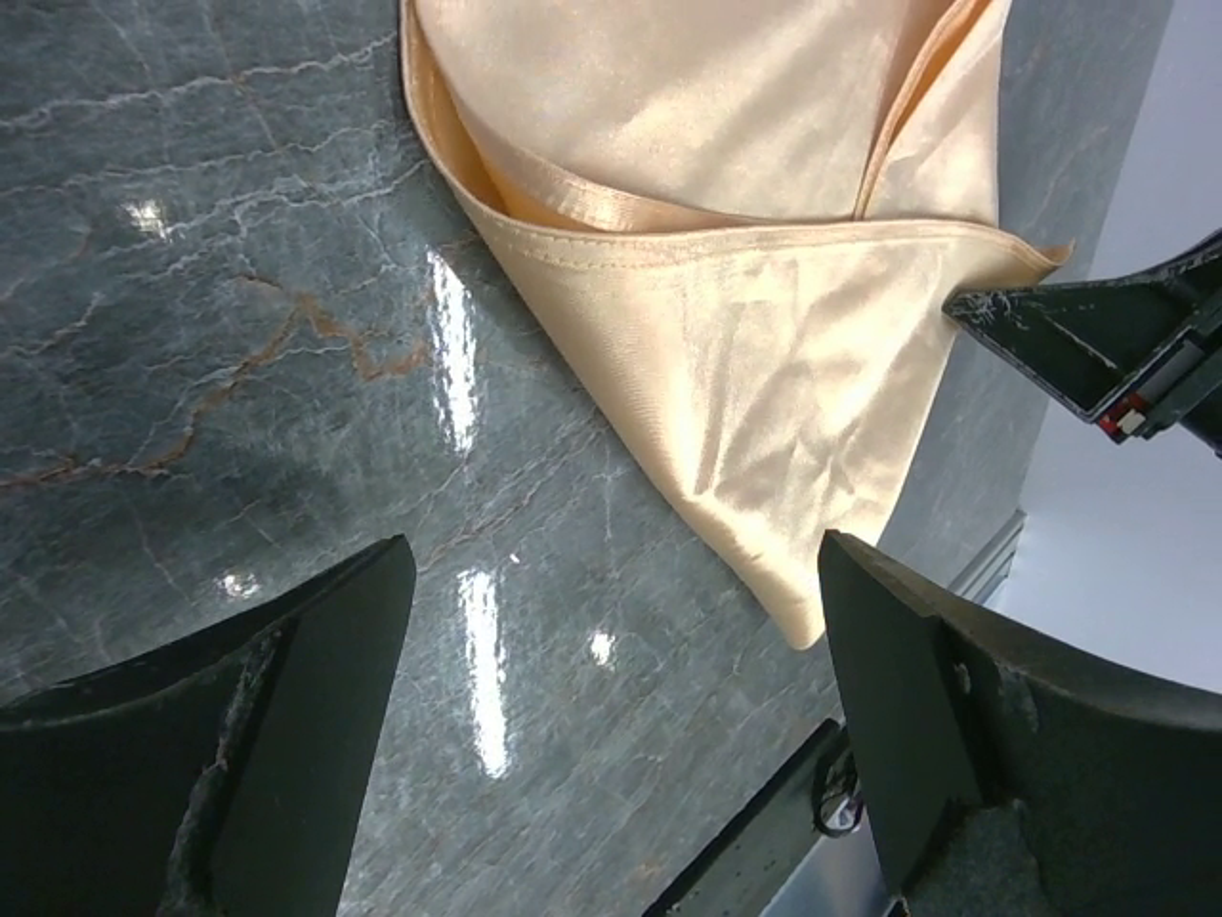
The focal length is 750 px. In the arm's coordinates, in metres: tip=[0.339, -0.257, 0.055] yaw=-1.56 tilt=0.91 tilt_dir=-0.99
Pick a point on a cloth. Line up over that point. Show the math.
Cloth: at (732, 195)
Spot straight below the gripper: (470, 482)
Gap right in the picture ≈ 0.094 m
Gap up in the picture ≈ 0.058 m
Picture right, in the arm's axes = (cos(yaw), sin(yaw)) = (cos(-1.56), sin(-1.56)) = (0.011, -1.000)
Picture up, in the arm's axes = (-sin(yaw), cos(yaw)) = (1.000, 0.011)
Move = gap right × picture right + gap up × picture up = 0.094 × (0.011, -1.000) + 0.058 × (1.000, 0.011) = (0.059, -0.093) m
Goal = tip + move = (0.339, -0.257) + (0.059, -0.093) = (0.398, -0.350) m
Length of the move = √(0.059² + (-0.093)²) = 0.110 m
Lined up already (within 0.02 m)? 0.110 ≥ 0.02, so no
